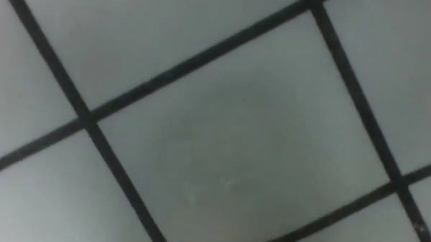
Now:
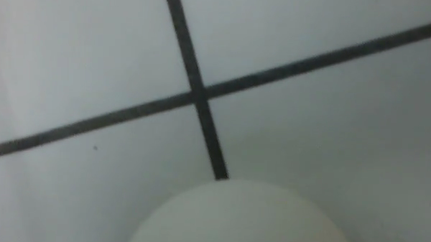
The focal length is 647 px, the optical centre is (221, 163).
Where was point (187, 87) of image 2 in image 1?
out of view
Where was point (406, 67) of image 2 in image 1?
[50, 167]
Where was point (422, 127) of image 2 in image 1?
[80, 214]
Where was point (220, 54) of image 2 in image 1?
out of view
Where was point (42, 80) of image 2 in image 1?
out of view
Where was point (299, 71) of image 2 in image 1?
out of view
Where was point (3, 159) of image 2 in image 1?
out of view
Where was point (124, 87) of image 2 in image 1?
out of view
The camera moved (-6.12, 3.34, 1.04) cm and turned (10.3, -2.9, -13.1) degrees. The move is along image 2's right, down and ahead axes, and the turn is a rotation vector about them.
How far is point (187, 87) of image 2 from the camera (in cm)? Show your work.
Match in image 1: out of view, so can't triangulate
Depth ≈ 11.9 cm
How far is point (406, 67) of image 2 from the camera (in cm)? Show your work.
Match in image 1: (50, 167)
Lens distortion: small
Corrected for the turn = (50, 167) rotated by (-10.3, 2.9, 13.1) degrees = (73, 247)
Shift in x = 73 − 406 = -333 px
Pixels from centre = 73 − 221 = -148 px
Depth = (focal length × move right − pixels from centre × move ahead) ÷ shift = (647 × (-6.12) − (-148) × 1.04) ÷ (-333) = (-3959.64 − (-153.92)) ÷ (-333) = -3805.72 ÷ (-333) = 11.4 cm
